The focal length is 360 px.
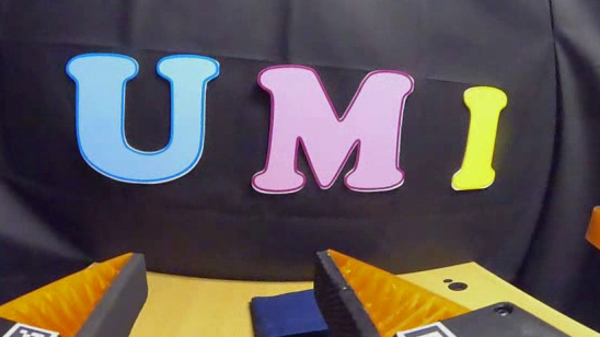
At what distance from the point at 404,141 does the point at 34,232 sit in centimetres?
93.9

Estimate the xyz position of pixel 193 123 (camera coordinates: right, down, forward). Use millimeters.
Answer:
(-209, -99, 659)

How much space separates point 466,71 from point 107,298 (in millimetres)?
877

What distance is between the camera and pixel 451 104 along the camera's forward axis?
78.3 centimetres

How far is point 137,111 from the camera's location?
635 millimetres

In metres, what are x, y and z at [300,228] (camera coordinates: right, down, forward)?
(0.005, 0.156, 0.794)

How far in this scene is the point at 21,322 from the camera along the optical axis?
0.243 feet

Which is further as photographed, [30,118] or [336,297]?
[30,118]

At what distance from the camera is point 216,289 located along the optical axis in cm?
81.8

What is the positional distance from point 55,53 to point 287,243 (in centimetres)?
70.7

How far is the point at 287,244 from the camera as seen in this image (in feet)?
2.64

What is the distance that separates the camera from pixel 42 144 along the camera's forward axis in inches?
24.22

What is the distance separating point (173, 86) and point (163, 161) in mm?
173

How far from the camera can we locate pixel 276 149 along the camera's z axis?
70.6 centimetres

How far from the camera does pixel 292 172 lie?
2.380 feet

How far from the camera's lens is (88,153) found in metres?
0.63

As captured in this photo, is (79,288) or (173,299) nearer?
(79,288)

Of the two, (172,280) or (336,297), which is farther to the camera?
(172,280)

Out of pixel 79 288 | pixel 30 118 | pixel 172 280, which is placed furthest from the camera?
pixel 172 280

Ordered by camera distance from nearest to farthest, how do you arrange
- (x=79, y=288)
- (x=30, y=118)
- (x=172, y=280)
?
1. (x=79, y=288)
2. (x=30, y=118)
3. (x=172, y=280)

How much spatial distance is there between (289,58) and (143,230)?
0.54m

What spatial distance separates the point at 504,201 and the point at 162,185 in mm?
908

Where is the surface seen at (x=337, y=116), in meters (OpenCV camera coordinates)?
(0.080, -0.120, 0.720)
